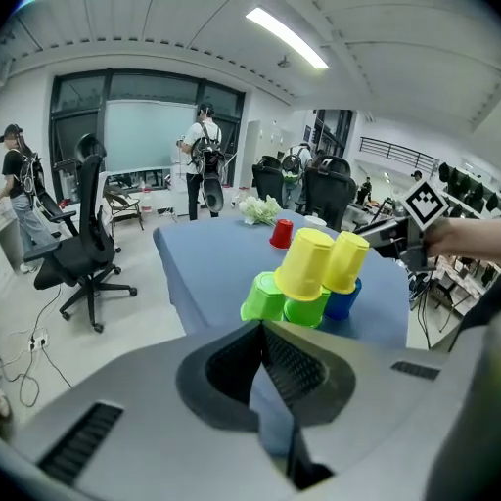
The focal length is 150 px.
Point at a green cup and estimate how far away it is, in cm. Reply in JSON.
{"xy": [264, 303], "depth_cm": 19.3}
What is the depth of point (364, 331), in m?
0.228
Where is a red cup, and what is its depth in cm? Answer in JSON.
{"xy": [281, 239], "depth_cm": 44.2}
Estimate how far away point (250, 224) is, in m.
0.572
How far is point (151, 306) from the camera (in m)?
0.906
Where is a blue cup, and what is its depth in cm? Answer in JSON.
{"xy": [340, 303], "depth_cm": 23.7}
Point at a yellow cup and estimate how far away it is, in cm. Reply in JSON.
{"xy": [298, 275], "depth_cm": 17.4}
